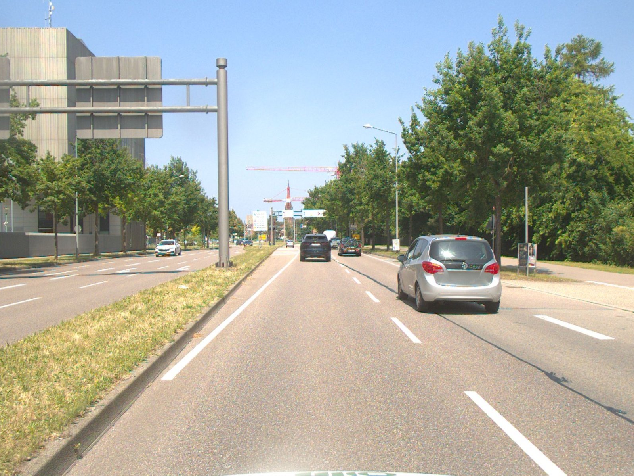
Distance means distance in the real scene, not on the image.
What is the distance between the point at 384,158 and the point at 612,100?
19768 mm

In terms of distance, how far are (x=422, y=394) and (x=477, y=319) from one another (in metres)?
6.27

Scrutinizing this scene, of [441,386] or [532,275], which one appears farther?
[532,275]

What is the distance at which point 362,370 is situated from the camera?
24.7ft

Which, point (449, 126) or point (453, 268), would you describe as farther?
point (449, 126)

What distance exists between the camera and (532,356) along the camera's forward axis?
8.53 m

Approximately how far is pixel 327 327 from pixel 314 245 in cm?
2752

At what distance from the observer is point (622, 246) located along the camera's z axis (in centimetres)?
3434

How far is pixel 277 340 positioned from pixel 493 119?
58.4 ft

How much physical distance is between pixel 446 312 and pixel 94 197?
152ft

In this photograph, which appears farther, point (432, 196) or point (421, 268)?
point (432, 196)

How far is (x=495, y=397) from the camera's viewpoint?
20.4 feet

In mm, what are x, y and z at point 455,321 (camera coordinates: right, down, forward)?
(2591, 1498, 12005)

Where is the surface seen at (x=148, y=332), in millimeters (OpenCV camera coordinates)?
(-2304, 1228, 8751)

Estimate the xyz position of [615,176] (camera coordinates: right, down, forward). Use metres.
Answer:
(17.77, -3.48, 38.26)

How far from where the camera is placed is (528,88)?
80.8ft

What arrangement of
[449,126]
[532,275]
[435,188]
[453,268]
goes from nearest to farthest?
[453,268] < [532,275] < [449,126] < [435,188]

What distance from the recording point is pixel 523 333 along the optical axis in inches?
419

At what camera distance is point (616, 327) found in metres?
11.3

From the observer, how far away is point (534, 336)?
10.3 metres

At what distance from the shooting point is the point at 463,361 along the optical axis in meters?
8.16

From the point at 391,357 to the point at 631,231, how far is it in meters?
25.8

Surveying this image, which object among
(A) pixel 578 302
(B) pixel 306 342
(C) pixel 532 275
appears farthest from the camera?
(C) pixel 532 275
